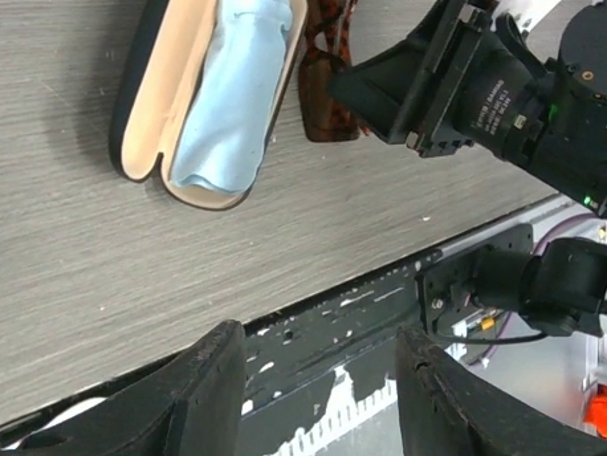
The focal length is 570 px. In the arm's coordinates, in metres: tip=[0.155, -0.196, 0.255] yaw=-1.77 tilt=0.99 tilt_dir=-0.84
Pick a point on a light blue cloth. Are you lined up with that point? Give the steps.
Light blue cloth: at (221, 149)
Going straight down, the gripper lands at: (37, 253)
Error right in the image ≈ 0.100 m
Error up in the image ≈ 0.061 m
Image right, in the arm's axes = (cos(yaw), sin(yaw)) = (cos(-1.77), sin(-1.77)) = (-0.198, -0.980)
Image up, in the arm's axes = (-sin(yaw), cos(yaw)) = (0.980, -0.198)
Move = error right × image right + error up × image up = 0.100 × (-0.198, -0.980) + 0.061 × (0.980, -0.198) = (0.040, -0.110) m
New position = tip + move = (0.155, -0.196) + (0.040, -0.110) = (0.195, -0.306) m
Length of the move = √(0.040² + (-0.110)²) = 0.117 m
Lined up (within 0.02 m)? 0.117 ≥ 0.02, so no
